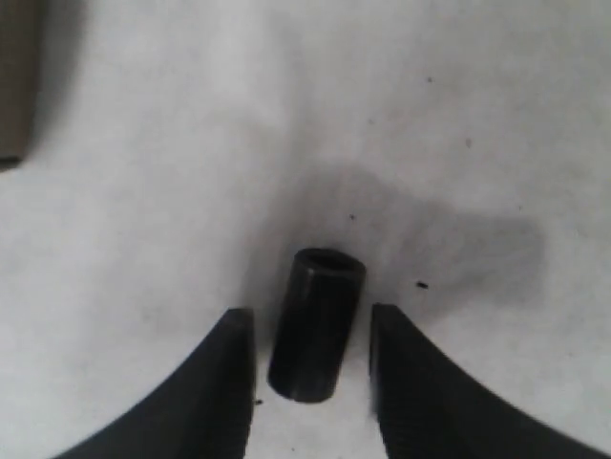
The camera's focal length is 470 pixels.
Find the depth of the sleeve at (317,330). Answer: around 11.5 cm
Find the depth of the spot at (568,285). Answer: around 13.1 cm
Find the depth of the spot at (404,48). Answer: around 11.9 cm
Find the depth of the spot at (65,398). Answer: around 13.6 cm
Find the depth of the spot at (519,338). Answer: around 13.3 cm
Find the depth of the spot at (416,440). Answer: around 7.8 cm
